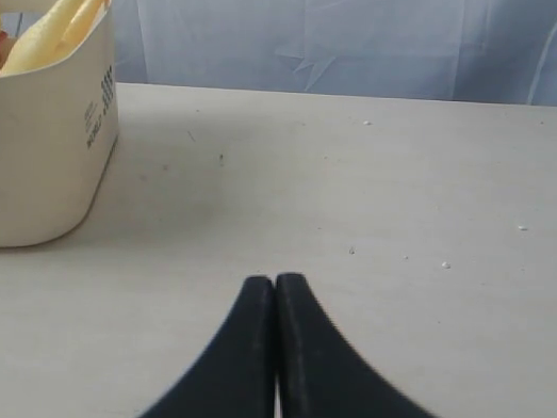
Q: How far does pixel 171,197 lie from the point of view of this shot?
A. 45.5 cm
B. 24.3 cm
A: A
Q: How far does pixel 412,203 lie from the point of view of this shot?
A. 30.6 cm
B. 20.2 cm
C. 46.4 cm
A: C
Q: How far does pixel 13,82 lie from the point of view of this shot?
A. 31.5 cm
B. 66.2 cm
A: A
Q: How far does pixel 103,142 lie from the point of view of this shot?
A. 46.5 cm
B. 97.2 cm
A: A
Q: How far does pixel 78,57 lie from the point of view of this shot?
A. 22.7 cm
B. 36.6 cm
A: B
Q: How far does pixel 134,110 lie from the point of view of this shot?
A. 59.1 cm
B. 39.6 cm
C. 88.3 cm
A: A
